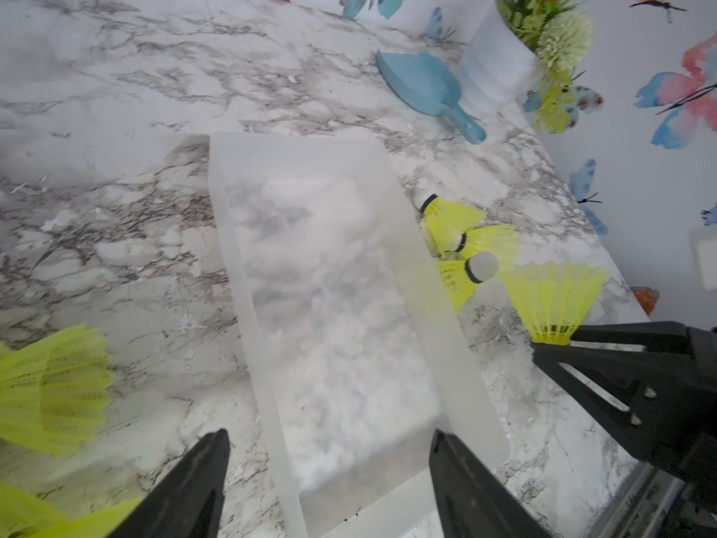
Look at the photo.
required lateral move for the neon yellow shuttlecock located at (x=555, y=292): right
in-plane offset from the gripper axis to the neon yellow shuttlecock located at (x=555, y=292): right: 166 mm, down: 23 mm
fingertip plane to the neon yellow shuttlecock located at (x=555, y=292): 129 mm
